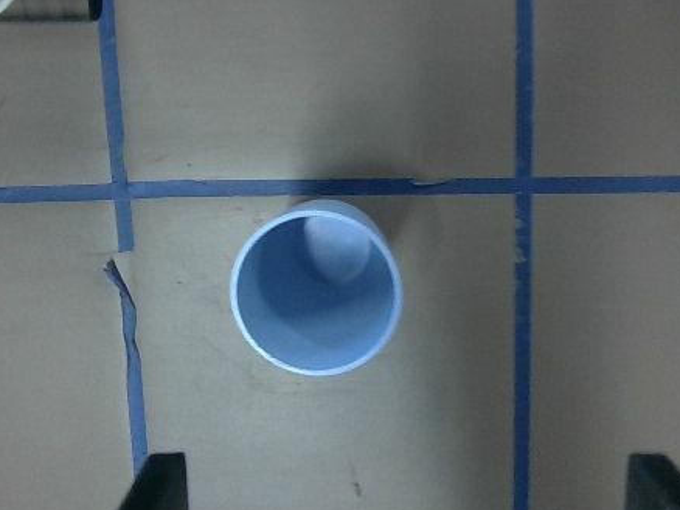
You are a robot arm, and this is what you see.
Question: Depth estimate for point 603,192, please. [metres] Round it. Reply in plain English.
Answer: Judging by eye, point 603,192 is 0.43 meters from the camera.

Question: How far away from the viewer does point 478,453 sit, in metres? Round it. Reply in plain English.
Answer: Point 478,453 has a depth from the camera of 0.47 meters.

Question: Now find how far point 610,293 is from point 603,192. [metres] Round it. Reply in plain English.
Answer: Point 603,192 and point 610,293 sit about 0.06 meters from each other.

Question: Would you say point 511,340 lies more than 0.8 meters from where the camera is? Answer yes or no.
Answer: no

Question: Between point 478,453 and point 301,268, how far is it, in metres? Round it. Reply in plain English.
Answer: Measured point to point, point 301,268 and point 478,453 are 0.16 meters apart.

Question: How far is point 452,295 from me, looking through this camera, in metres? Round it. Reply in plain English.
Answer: Judging by eye, point 452,295 is 0.45 meters from the camera.

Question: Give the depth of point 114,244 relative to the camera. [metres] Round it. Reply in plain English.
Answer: Point 114,244 is at a depth of 0.45 meters.

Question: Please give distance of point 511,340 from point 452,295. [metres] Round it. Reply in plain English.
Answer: The estimated distance from point 452,295 to point 511,340 is 0.05 meters.

